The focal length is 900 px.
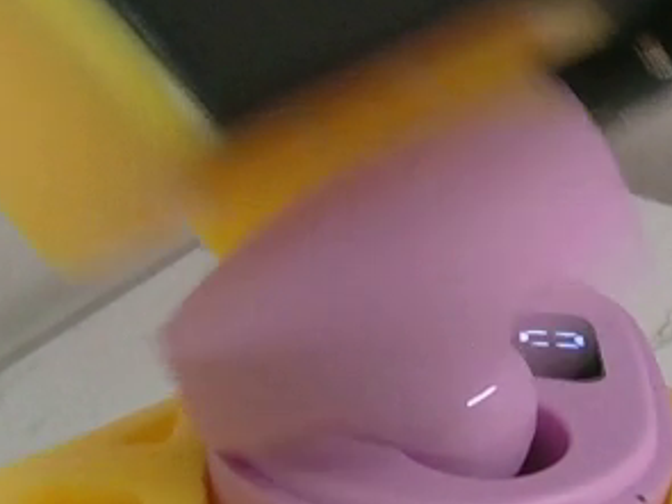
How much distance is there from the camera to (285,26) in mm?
64

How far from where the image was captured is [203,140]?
67 mm

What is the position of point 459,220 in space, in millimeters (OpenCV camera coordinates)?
(9, -2, 66)

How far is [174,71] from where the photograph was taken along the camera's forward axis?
67mm

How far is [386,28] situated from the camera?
0.06 meters

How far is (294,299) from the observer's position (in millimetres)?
68

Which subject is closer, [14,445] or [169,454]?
[169,454]

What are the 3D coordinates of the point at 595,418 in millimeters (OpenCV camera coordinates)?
(21, 13, 71)

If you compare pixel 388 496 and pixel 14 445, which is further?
pixel 14 445

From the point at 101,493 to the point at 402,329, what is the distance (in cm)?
2.7

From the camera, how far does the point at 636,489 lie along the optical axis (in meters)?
0.07

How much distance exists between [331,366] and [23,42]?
0.117 ft

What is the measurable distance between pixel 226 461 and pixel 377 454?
0.01 meters

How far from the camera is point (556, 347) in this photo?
8.3 cm

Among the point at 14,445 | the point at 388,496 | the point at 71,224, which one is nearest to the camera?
the point at 388,496

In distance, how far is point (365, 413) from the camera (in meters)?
0.07

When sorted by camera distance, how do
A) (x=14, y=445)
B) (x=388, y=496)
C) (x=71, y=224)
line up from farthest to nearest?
1. (x=14, y=445)
2. (x=71, y=224)
3. (x=388, y=496)

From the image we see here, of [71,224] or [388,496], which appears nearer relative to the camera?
[388,496]

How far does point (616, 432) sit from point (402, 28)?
0.115 ft

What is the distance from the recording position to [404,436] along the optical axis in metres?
0.07

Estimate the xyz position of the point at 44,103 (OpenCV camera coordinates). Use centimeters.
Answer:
(-2.4, -1.2, 7.6)

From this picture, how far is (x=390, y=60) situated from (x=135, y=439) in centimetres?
4.0
